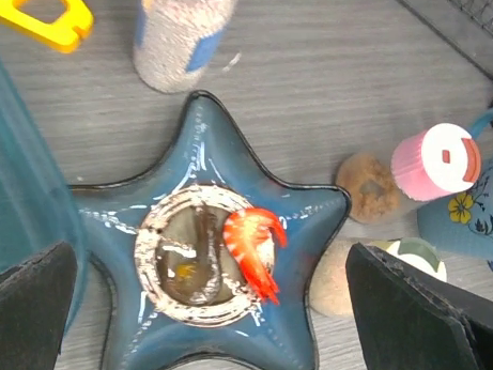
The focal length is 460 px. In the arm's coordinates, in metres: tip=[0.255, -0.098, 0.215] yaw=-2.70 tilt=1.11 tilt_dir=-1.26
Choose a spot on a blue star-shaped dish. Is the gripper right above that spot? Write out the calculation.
Blue star-shaped dish: at (162, 335)
Where the gripper would land: (153, 280)
Error right in the picture: about 0.007 m
Error up in the picture: about -0.039 m
Picture right, in the arm's axes = (cos(yaw), sin(yaw)) = (cos(-2.70), sin(-2.70)) = (-0.904, -0.427)
Picture up, in the arm's axes = (-sin(yaw), cos(yaw)) = (0.427, -0.904)
Move = error right * picture right + error up * picture up = 0.007 * (-0.904, -0.427) + (-0.039) * (0.427, -0.904) = (-0.023, 0.032) m
New position = tip + move = (0.255, -0.098) + (-0.023, 0.032) = (0.232, -0.066) m
Length of the move = sqrt((-0.023)^2 + 0.032^2) = 0.039 m
Lined up (within 0.02 m)? 0.039 >= 0.02, so no
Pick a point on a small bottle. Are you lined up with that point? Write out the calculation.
Small bottle: at (445, 163)
Where the gripper would land: (153, 280)
Error right in the picture: about 0.176 m
Error up in the picture: about 0.071 m
Picture right, in the arm's axes = (cos(yaw), sin(yaw)) = (cos(-2.70), sin(-2.70)) = (-0.904, -0.427)
Picture up, in the arm's axes = (-sin(yaw), cos(yaw)) = (0.427, -0.904)
Move = error right * picture right + error up * picture up = 0.176 * (-0.904, -0.427) + 0.071 * (0.427, -0.904) = (-0.129, -0.139) m
New position = tip + move = (0.255, -0.098) + (-0.129, -0.139) = (0.126, -0.237) m
Length of the move = sqrt((-0.129)^2 + (-0.139)^2) = 0.190 m
Lined up (within 0.02 m)? 0.190 >= 0.02, so no
